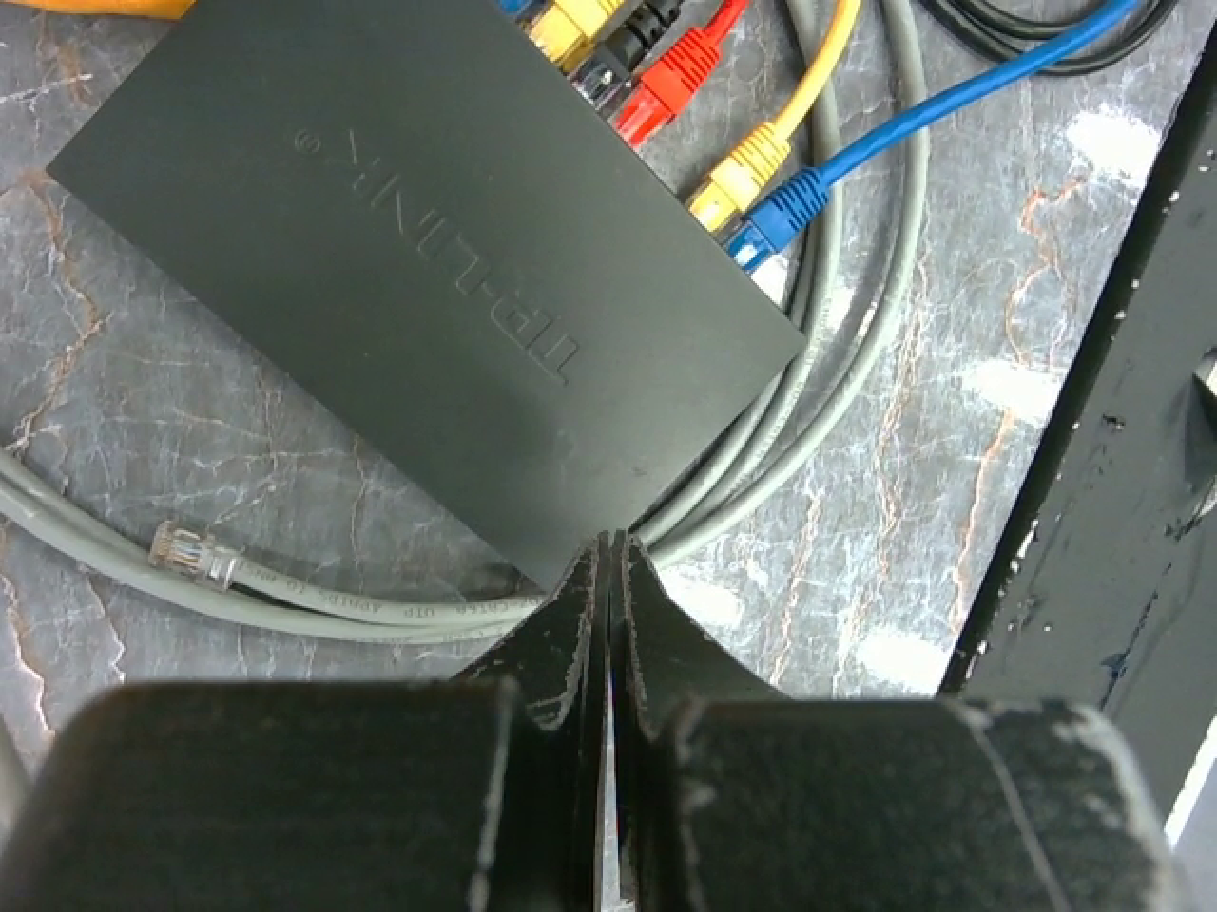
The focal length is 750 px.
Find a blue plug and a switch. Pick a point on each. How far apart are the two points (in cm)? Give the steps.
Blue plug: pixel (774, 213), depth ≈ 20.2 cm
Switch: pixel (438, 285), depth ≈ 18.5 cm
Offset across the image ≈ 9.0 cm
Depth offset = 20.2 - 18.5 = 1.7 cm
Distance = √(offset across the image² + depth offset²) = √(9.0² + 1.7²) = 9.2 cm
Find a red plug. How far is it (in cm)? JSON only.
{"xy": [666, 97], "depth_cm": 19.2}
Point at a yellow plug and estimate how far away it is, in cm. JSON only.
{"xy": [742, 171], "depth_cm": 19.8}
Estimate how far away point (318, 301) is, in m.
0.180
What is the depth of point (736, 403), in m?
0.203
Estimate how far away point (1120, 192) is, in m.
0.254
